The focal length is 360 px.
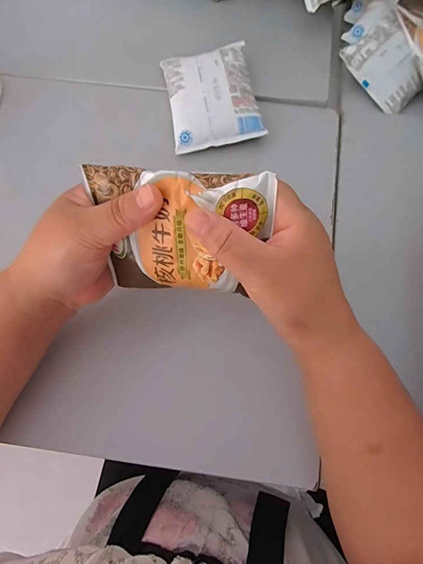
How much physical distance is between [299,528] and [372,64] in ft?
1.623

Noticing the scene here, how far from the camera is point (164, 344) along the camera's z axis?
13.33 inches

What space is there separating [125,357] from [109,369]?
0.059ft

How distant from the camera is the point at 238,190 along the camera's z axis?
229 mm

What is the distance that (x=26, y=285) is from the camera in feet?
0.853

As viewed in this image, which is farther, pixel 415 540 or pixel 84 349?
pixel 84 349

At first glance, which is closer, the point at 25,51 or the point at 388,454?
the point at 388,454

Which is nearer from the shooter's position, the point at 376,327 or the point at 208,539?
the point at 208,539

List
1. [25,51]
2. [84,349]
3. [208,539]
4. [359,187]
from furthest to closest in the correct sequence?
[25,51], [359,187], [84,349], [208,539]

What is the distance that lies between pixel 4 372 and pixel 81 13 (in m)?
0.510

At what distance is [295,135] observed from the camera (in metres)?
0.403

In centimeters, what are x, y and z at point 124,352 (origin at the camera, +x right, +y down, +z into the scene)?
(-8.1, 6.7, 34.0)

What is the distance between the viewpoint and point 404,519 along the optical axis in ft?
0.691

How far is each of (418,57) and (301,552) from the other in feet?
1.712

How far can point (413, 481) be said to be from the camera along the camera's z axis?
21.5 centimetres

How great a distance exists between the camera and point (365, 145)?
402 millimetres

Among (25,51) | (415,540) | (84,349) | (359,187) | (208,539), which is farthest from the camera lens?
(25,51)

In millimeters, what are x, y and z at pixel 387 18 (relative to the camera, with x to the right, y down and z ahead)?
(203, -302, 430)

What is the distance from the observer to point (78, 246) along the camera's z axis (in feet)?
0.808

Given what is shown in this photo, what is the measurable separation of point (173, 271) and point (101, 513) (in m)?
0.275

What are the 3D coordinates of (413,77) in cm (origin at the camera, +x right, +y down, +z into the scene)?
(22.8, -22.9, 41.4)

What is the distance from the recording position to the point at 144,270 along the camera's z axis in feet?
0.891

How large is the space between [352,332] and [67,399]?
251 mm
